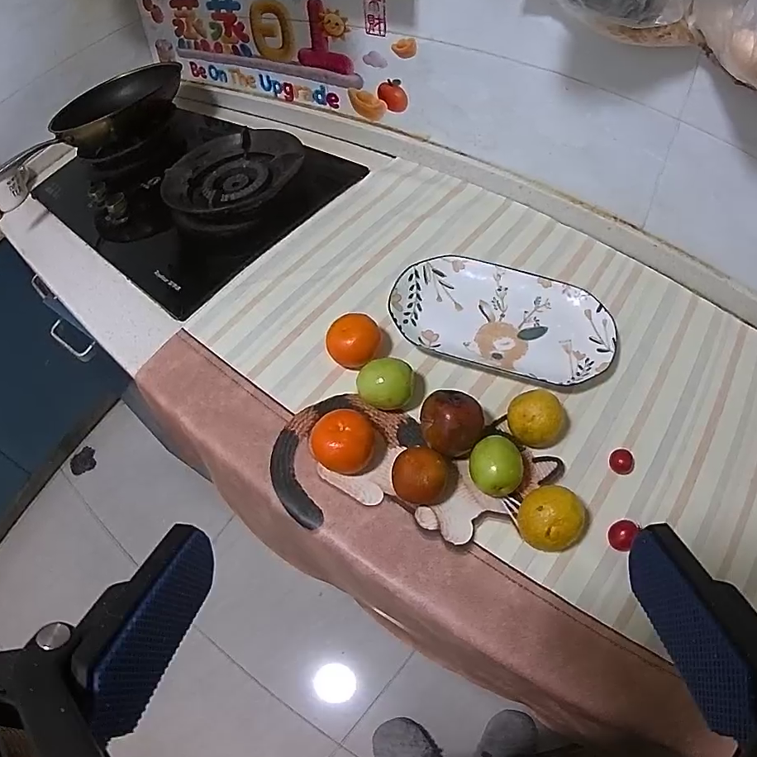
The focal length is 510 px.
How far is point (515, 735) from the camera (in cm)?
92.4
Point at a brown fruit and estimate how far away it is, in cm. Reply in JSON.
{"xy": [449, 416], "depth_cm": 48.8}
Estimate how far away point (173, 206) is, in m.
0.699
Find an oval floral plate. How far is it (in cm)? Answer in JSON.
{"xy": [473, 311], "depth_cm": 62.9}
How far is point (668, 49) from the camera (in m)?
0.446
